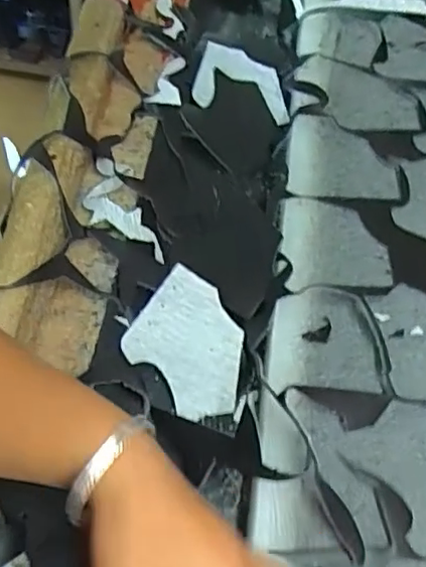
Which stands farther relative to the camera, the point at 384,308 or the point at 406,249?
the point at 406,249

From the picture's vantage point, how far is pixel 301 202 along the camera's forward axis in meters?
0.596

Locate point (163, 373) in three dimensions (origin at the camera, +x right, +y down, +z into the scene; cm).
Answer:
(-4.1, 7.5, 50.9)

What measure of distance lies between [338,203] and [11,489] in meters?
0.387

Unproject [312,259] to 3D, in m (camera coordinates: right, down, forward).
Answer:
(0.087, -0.020, 0.553)

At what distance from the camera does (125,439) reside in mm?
309

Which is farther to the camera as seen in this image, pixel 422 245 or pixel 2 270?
pixel 422 245

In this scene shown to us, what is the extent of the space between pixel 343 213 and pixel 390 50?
0.850 feet

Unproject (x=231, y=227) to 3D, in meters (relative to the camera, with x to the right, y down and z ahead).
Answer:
(0.017, -0.054, 0.616)

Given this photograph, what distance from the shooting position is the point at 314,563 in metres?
0.409

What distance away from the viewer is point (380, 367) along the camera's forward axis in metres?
0.503

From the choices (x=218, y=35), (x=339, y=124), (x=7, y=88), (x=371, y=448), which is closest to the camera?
(x=371, y=448)

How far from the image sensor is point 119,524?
0.280 m

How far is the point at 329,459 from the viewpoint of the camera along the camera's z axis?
1.487ft

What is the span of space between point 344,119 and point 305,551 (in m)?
0.441

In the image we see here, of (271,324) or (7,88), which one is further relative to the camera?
(7,88)

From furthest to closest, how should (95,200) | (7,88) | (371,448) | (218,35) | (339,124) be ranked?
(7,88)
(218,35)
(339,124)
(95,200)
(371,448)

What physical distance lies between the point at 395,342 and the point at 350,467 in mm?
120

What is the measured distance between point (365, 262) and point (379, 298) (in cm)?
4.1

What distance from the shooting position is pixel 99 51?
25.58 inches

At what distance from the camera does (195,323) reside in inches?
21.18

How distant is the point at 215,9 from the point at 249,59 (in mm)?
97

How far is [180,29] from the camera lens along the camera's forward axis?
73.5cm
